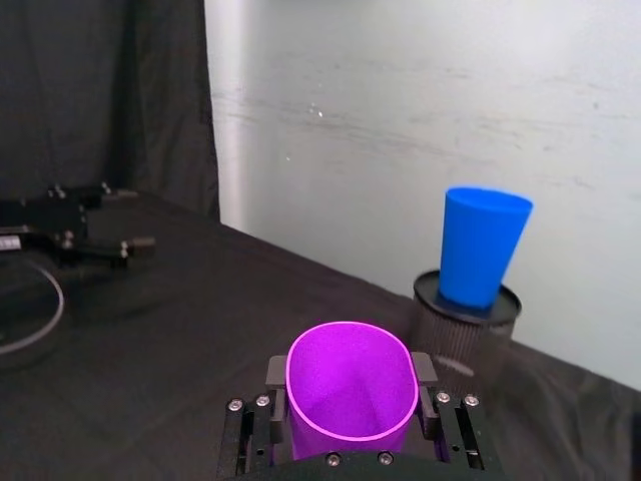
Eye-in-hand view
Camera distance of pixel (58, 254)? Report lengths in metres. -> around 0.319 metres
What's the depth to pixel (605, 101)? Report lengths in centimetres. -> around 56.0 centimetres
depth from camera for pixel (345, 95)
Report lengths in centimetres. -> around 80.3 centimetres
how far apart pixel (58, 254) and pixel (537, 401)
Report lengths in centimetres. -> around 42.5 centimetres
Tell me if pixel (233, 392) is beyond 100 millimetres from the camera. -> yes
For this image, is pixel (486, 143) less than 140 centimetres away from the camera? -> yes
